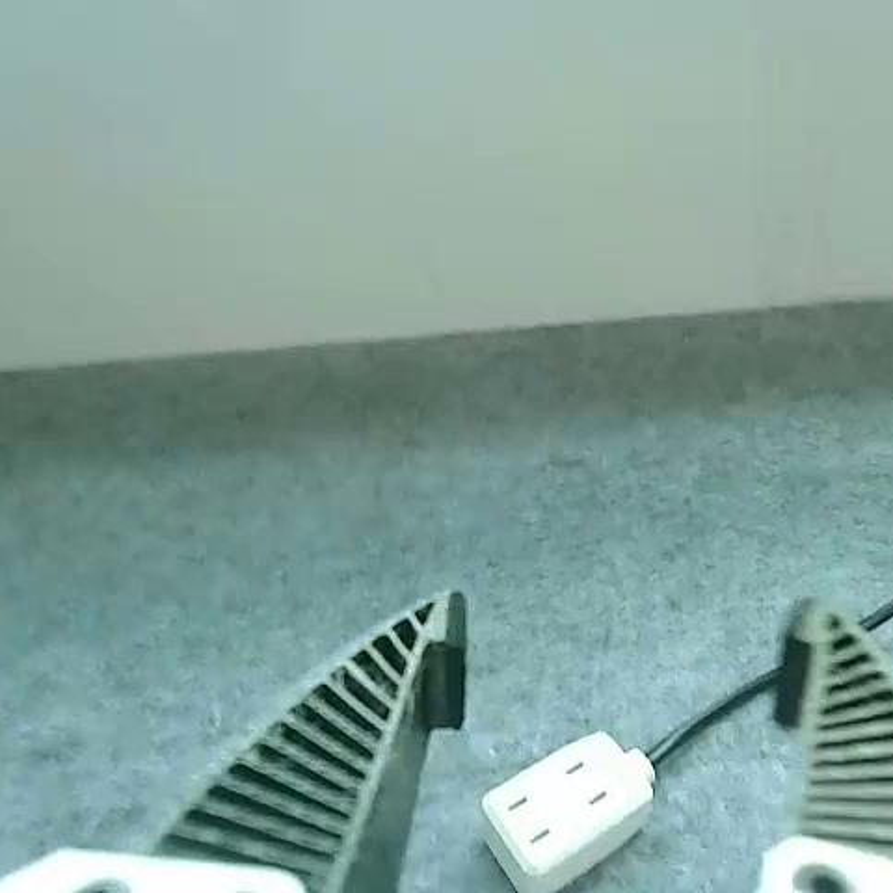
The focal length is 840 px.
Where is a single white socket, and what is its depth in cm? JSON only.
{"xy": [570, 804], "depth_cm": 23.8}
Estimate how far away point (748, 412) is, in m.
0.422
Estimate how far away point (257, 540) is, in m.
0.353
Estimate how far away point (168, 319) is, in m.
0.513
